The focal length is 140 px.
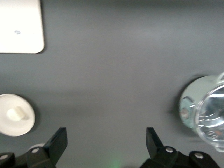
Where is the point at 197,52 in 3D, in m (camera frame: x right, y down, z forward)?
(0.340, -0.130, 0.542)

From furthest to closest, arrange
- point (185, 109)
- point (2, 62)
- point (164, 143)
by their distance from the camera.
point (164, 143) > point (2, 62) > point (185, 109)

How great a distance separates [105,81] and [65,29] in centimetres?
26.0

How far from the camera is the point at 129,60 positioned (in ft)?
1.816

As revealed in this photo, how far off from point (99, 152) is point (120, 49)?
49.3cm

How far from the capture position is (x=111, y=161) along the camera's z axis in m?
0.665

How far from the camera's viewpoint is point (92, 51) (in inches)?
21.54

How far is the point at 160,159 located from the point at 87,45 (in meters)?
0.512

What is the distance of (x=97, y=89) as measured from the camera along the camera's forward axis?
1.913ft

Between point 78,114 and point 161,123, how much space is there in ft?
1.238

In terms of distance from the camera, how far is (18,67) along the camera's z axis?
567 millimetres

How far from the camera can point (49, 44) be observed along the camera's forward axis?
543mm

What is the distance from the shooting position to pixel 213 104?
547 millimetres

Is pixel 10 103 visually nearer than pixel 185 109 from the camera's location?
No

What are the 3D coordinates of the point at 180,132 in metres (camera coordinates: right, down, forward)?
(0.315, 0.224, 0.624)

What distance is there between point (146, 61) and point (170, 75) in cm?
12.0

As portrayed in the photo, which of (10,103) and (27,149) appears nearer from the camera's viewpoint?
(10,103)

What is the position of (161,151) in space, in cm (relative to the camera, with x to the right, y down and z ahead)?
(3.8, 5.2, 10.5)

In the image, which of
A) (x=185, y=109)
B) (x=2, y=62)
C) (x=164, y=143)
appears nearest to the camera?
(x=185, y=109)

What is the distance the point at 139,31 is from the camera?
528 mm

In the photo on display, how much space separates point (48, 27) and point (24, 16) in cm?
9.3

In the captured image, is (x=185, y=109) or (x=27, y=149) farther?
(x=27, y=149)

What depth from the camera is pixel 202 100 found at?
1.489ft
